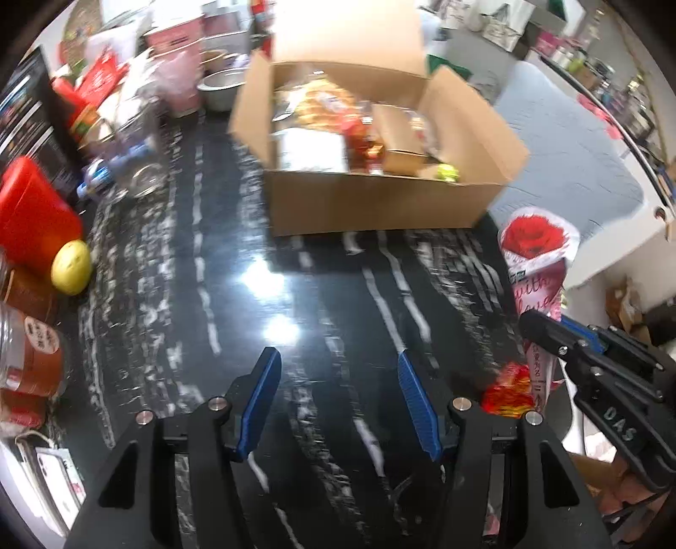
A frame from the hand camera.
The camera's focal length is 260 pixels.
Question: i need the depth for point (401, 273)
Answer: 9.6 in

Question: does point (534, 324) exceed 9.1 in in distance from the camera
Answer: no

Question: Can you tell if point (136, 400) is more than 4 in away from the camera?
Answer: yes

Question: Which sits in front relative to the camera, point (459, 318) or point (512, 408)?
Answer: point (512, 408)

Question: Measure how far point (534, 324) and point (459, 318) are from each other.
Answer: 4.7 in

Question: What is the distance between the camera and point (306, 417)?
Answer: 7.3 in

